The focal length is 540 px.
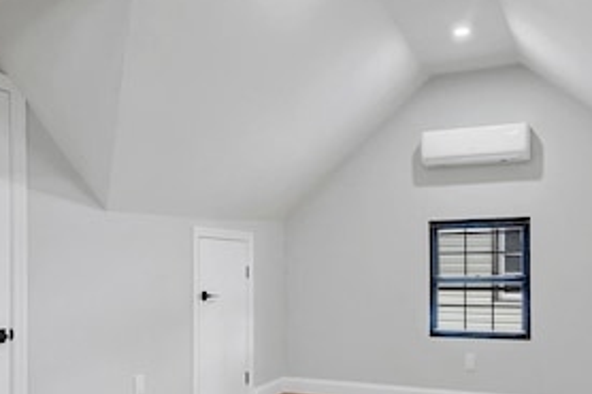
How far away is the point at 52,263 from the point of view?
3.01 m

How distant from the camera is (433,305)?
441cm

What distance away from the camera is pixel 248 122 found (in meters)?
3.57

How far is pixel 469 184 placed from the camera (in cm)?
437

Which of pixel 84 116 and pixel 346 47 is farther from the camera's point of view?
pixel 346 47

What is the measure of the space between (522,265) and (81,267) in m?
3.14

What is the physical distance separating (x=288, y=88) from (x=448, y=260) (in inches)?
80.2

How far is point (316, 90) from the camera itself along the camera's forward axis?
379cm

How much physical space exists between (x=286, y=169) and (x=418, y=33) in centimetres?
140

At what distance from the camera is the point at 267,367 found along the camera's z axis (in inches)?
186

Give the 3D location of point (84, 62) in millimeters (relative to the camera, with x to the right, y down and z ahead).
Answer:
(-910, -573, 2710)

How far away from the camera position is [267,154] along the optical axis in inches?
157

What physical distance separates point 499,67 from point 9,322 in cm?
381

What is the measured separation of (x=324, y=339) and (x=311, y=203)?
1.26 m

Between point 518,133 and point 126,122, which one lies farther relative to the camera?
point 518,133

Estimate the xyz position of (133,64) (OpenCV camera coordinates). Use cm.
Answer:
(-69, -57, 267)

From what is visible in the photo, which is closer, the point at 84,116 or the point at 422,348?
the point at 84,116

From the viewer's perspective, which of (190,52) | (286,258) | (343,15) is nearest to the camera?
(190,52)

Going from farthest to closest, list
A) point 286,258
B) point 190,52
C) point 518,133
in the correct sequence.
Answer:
point 286,258
point 518,133
point 190,52

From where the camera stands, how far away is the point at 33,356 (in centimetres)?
285

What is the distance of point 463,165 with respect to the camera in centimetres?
434

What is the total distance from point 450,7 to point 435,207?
5.35 feet

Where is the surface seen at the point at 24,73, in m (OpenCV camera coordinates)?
(-1.23, -0.55, 2.88)
